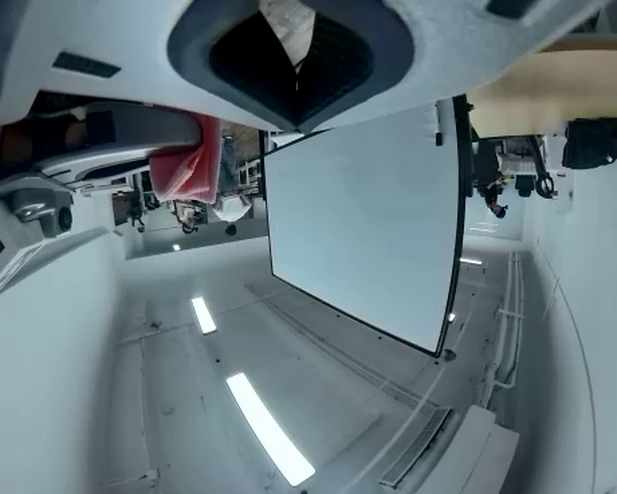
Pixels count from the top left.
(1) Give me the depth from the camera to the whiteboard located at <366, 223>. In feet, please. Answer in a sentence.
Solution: Relative to the camera, the whiteboard located at <366, 223> sits at a depth of 2.6 feet.
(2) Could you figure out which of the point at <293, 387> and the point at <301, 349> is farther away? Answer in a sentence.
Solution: Of the point at <293, 387> and the point at <301, 349>, the more remote from the camera is the point at <301, 349>.
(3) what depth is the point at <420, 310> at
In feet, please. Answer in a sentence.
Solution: Measured from the camera, the point at <420, 310> is 2.2 feet away.
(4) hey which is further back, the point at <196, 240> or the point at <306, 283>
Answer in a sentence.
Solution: Ranking the point at <196, 240> and the point at <306, 283> by depth, the farther comes out as the point at <196, 240>.
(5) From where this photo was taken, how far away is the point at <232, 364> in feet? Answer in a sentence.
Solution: Along the camera's viewing axis, the point at <232, 364> is 8.9 feet out.
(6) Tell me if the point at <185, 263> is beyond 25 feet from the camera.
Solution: nope
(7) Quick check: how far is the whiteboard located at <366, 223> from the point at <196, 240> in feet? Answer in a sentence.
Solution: The straight-line distance between the whiteboard located at <366, 223> and the point at <196, 240> is 17.1 feet.
